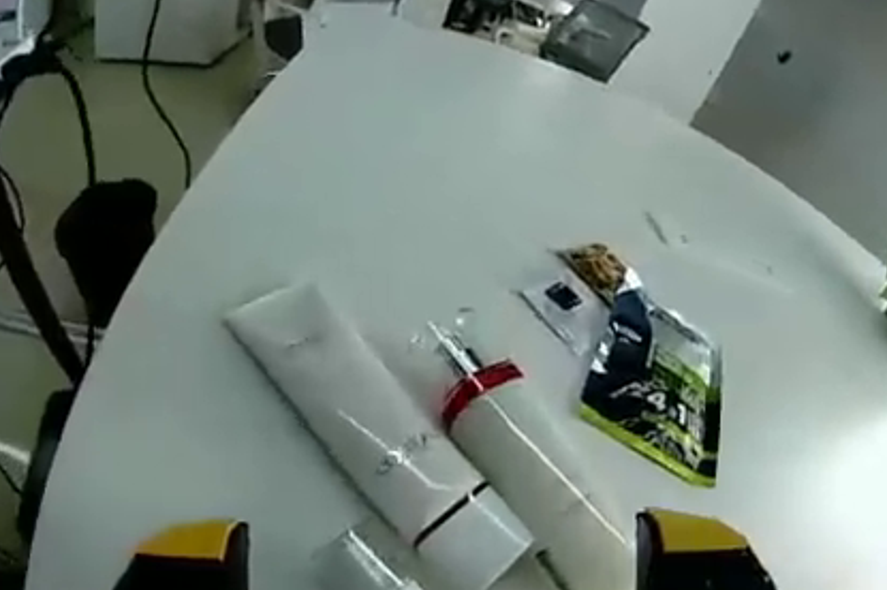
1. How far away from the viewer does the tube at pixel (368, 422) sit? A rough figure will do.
20 cm
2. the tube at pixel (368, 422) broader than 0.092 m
no
